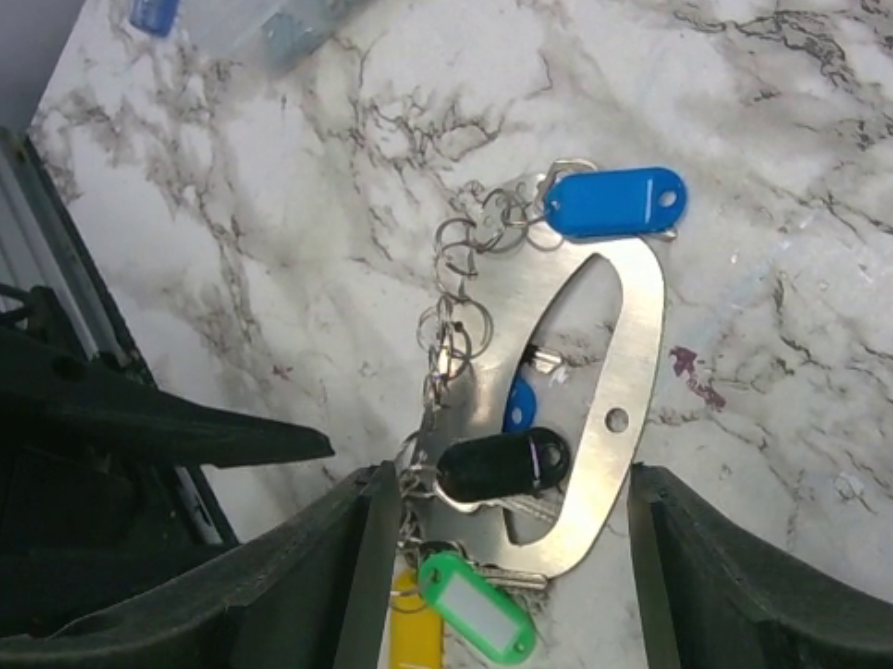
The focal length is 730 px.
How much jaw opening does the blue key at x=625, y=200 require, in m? Around 0.022 m, I'd say.
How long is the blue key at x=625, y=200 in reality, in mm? Looks like 48 mm.
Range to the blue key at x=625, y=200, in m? About 0.239 m.
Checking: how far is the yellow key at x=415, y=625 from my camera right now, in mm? The depth is 272 mm.
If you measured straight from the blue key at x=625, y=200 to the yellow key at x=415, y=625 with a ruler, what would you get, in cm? Just about 17.2 cm.
